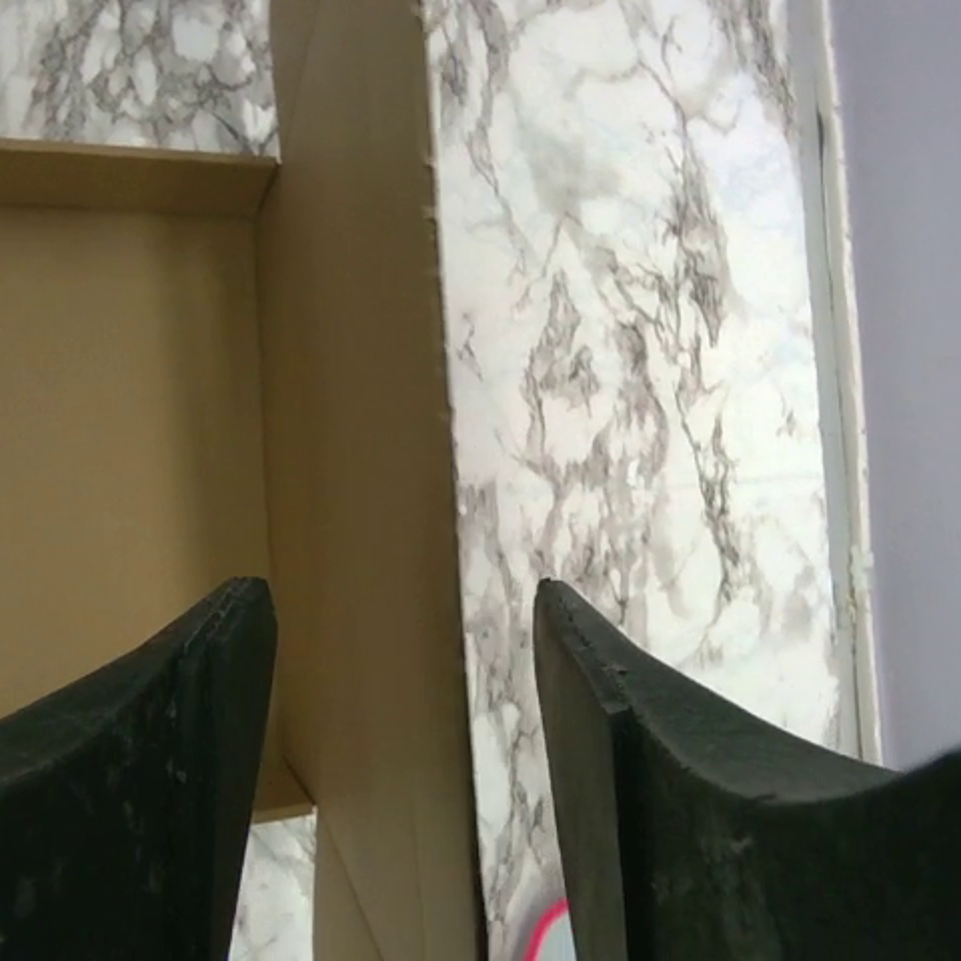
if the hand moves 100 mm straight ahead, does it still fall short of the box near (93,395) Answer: Yep.
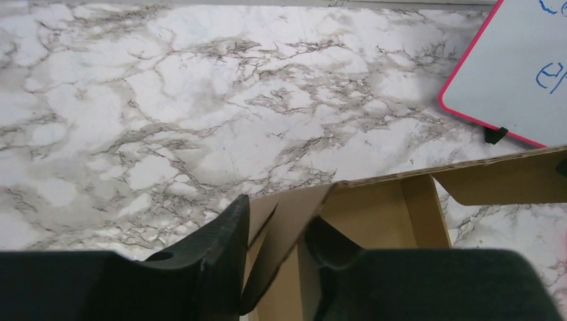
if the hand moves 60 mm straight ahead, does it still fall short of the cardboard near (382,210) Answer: Yep.
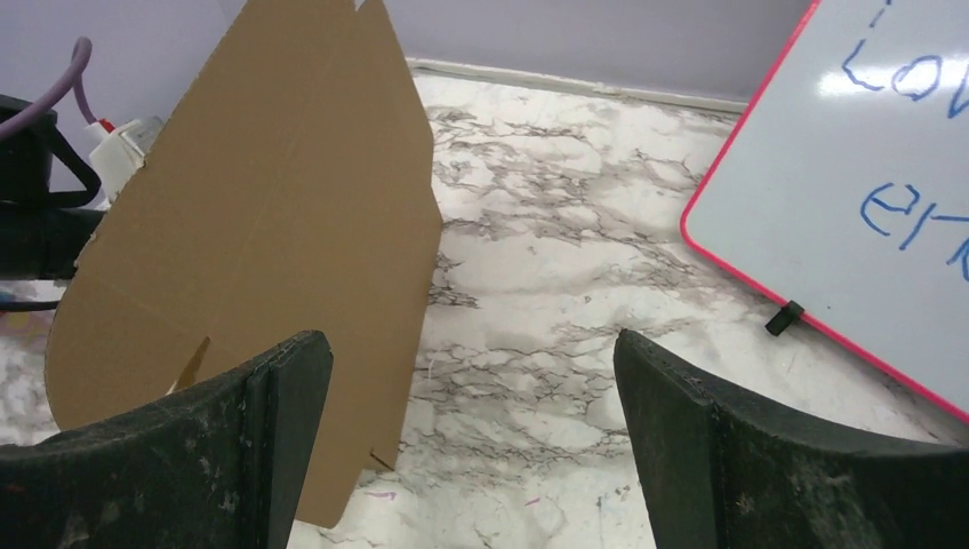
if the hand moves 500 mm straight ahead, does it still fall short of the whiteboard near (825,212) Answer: Nope.
